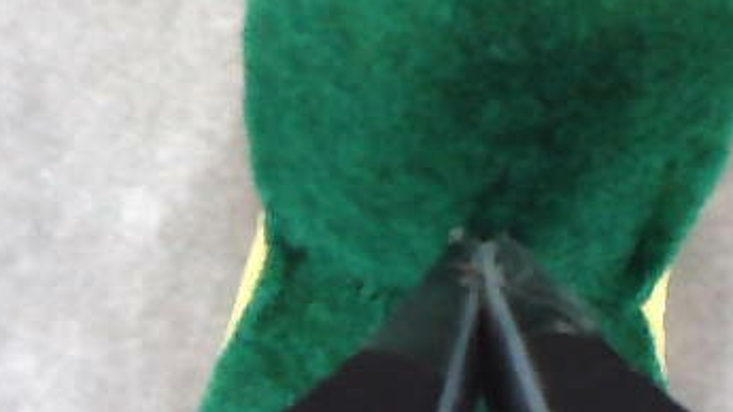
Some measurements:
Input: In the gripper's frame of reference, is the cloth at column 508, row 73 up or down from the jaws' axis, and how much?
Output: 1.0 in up.
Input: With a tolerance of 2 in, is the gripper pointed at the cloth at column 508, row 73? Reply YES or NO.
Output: YES.
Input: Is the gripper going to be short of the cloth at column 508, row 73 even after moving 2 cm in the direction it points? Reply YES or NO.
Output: NO.
